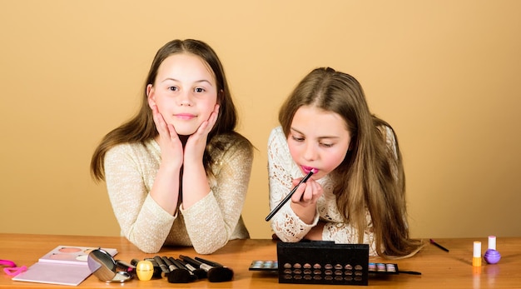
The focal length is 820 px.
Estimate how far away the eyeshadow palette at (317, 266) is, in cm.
200.4
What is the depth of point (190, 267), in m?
2.07
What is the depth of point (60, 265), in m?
2.14
